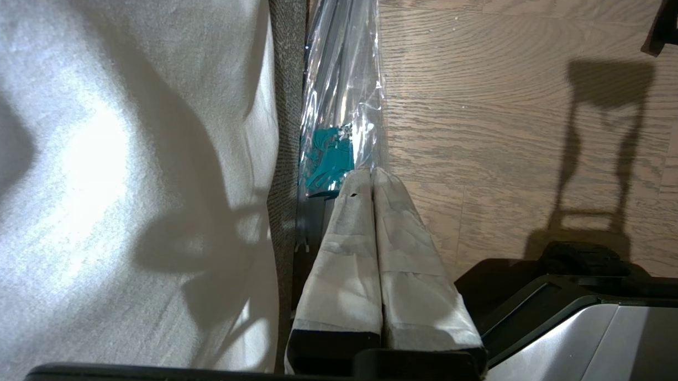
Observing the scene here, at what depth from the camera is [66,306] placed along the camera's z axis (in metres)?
0.086

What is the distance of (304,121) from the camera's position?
49.4 cm

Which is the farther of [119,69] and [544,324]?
[544,324]

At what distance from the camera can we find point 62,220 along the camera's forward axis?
86 mm

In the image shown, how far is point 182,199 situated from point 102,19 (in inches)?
2.44

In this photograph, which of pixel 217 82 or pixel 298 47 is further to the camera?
pixel 298 47

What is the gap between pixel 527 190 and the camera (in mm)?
567

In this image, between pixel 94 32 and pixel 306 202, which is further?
pixel 306 202

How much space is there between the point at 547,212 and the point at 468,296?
7.27 inches

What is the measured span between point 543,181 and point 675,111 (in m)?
0.222

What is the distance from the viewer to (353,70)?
0.502 m

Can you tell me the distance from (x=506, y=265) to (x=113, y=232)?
0.598m

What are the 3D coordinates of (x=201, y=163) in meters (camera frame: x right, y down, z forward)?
(-0.059, -0.012, 0.153)

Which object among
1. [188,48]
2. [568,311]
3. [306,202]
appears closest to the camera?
[188,48]

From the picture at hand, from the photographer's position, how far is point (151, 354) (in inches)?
4.61

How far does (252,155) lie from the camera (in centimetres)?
20.2

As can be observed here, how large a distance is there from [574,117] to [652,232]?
9.05 inches

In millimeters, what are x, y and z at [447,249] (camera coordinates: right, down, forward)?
(178, 96, 582)

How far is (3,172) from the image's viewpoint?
73 mm

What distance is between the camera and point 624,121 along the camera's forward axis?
0.550 m

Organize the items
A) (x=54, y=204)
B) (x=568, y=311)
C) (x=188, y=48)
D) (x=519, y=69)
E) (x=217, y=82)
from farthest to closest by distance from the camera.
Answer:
(x=519, y=69) > (x=568, y=311) > (x=217, y=82) > (x=188, y=48) > (x=54, y=204)

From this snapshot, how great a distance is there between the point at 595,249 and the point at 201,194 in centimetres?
53.9

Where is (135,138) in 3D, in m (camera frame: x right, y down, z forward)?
(-0.062, -0.016, 0.108)
